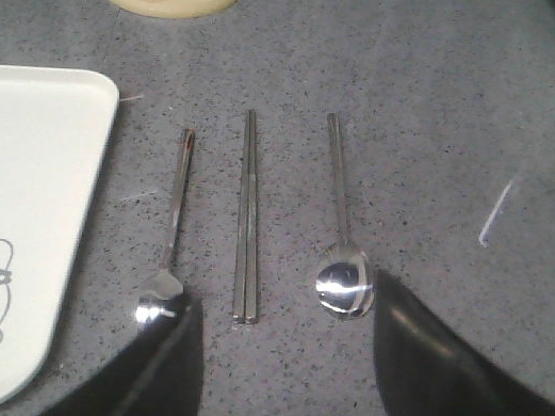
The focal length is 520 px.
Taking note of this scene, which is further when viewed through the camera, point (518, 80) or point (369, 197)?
point (518, 80)

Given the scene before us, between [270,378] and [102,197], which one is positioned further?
[102,197]

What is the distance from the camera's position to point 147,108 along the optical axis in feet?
1.358

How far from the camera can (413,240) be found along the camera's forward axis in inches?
13.84

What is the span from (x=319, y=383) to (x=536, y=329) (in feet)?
0.448

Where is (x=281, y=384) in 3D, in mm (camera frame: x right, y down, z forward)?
(2, 94, 285)

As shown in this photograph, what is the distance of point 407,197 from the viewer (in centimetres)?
37.5

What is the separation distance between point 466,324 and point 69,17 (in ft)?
1.399

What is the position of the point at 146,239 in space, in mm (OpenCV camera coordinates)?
(-83, 20, 336)

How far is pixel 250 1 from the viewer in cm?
52.8

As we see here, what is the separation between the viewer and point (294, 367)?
291 mm

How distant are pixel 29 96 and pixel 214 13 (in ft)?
0.642

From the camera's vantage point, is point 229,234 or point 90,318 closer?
point 90,318

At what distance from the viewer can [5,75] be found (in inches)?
16.32

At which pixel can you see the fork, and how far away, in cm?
[173, 219], 34.4 cm

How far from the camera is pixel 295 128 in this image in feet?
1.354

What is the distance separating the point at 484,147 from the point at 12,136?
1.171ft

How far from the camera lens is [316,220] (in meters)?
0.356
